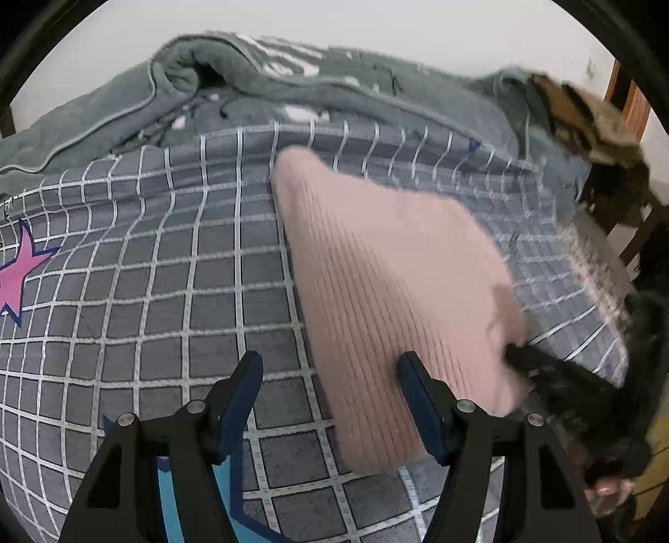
Comparing the point at (231, 106) and the folded pink ribbed knit garment at (389, 284), the more distant object is the point at (231, 106).
For the grey checked bedsheet at (167, 272) versus the rumpled grey blanket at (251, 88), closer to the camera is the grey checked bedsheet.
The distance of the rumpled grey blanket at (251, 88) from the grey checked bedsheet at (167, 272) is about 25.5 cm.
The camera is separated from the point at (134, 401) by 13.0 cm.
A string stretched from the point at (231, 106) to the folded pink ribbed knit garment at (389, 284) would measure 29.1 cm.
